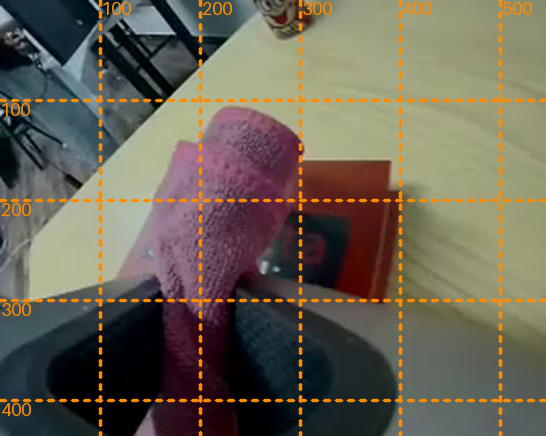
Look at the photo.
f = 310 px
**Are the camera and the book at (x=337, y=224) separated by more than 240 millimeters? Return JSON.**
{"value": false}

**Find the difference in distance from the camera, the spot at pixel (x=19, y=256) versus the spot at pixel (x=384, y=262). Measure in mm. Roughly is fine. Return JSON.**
{"value_mm": 1548}

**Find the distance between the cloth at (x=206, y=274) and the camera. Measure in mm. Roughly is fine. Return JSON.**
{"value_mm": 96}

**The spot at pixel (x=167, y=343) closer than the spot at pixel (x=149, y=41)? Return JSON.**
{"value": true}

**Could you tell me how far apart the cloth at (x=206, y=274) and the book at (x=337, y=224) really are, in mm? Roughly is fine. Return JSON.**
{"value_mm": 87}

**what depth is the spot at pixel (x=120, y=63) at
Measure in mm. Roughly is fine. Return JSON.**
{"value_mm": 1287}

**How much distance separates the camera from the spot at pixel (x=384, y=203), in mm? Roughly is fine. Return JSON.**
{"value_mm": 156}

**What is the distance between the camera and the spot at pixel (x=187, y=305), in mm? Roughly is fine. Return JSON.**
{"value_mm": 96}

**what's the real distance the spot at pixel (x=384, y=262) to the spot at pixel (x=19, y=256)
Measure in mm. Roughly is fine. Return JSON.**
{"value_mm": 2352}

